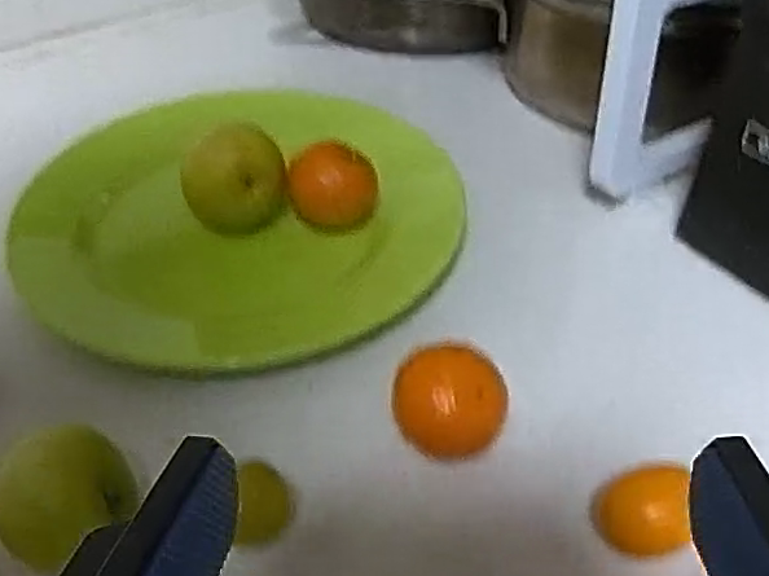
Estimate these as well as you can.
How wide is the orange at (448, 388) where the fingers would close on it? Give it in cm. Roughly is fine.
The span of the orange at (448, 388) from edge to edge is 4cm.
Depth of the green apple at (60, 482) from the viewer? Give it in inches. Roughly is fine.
The depth of the green apple at (60, 482) is 8in.
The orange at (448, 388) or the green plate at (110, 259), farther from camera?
Looking at the orange at (448, 388) and the green plate at (110, 259), the one further back is the green plate.
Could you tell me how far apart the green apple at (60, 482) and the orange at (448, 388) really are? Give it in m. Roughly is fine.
A string stretched from the green apple at (60, 482) to the orange at (448, 388) would measure 0.13m.
